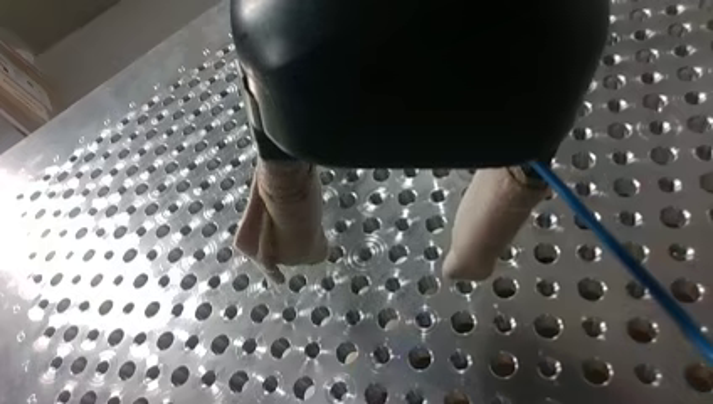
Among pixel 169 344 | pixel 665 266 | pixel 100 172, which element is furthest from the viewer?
pixel 100 172

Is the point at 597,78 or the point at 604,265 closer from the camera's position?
the point at 604,265

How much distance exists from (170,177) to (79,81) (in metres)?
1.900

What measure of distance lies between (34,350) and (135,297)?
0.055 metres

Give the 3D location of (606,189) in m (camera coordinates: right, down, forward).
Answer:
(0.092, -0.011, 0.193)

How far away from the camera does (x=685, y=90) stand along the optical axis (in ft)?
0.674

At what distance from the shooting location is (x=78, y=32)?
2.134 meters

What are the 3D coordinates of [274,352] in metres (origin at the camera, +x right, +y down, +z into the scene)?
(-0.034, 0.053, 0.200)

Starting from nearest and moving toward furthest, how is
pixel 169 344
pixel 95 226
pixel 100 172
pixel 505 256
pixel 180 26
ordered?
1. pixel 505 256
2. pixel 169 344
3. pixel 95 226
4. pixel 100 172
5. pixel 180 26

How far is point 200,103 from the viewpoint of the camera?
1.030 ft

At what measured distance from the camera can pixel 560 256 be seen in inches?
7.23

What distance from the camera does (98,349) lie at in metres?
0.231

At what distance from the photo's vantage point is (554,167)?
0.206 meters

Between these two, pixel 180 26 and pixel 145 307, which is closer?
pixel 145 307

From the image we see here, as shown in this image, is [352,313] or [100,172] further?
[100,172]

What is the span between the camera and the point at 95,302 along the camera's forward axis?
9.78 inches

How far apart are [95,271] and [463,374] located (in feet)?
0.633

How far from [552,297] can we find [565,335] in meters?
0.014

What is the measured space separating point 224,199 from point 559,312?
167 mm

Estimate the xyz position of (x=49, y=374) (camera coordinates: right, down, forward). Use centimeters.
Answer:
(-14.1, 7.1, 23.2)

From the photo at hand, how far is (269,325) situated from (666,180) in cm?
16.0

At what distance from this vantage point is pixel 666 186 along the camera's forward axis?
0.185 m

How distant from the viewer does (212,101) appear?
0.311 metres
